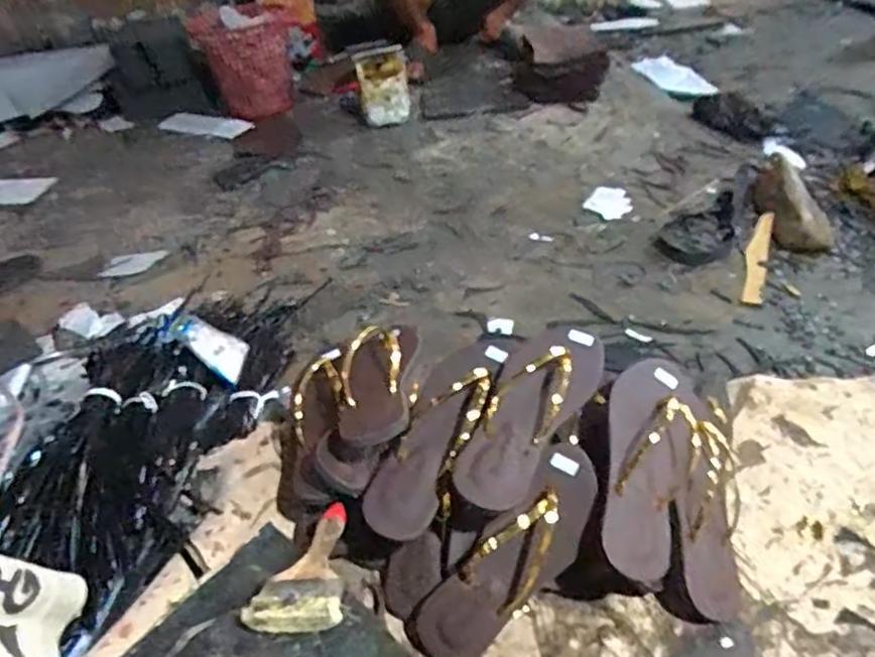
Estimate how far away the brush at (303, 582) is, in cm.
60.8
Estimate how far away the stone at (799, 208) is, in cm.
114.4
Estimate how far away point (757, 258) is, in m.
1.10
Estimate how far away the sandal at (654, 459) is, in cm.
65.8
